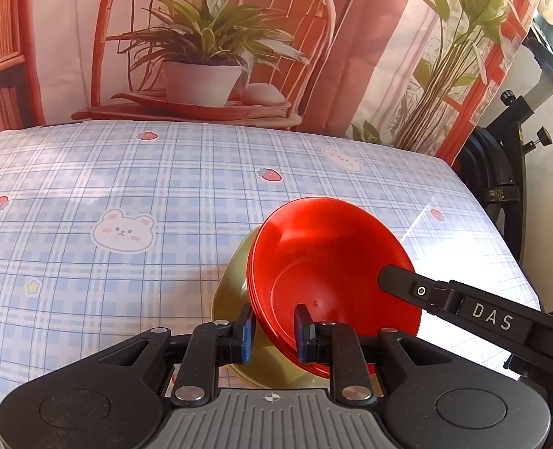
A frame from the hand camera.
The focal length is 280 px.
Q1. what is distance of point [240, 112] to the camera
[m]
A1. 0.52

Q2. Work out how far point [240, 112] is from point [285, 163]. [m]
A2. 0.21

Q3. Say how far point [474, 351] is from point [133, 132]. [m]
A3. 0.54

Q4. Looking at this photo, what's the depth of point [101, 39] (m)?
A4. 0.33

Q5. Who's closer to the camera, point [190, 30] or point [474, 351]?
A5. point [474, 351]

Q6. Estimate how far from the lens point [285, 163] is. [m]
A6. 0.38

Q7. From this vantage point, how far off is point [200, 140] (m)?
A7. 0.38

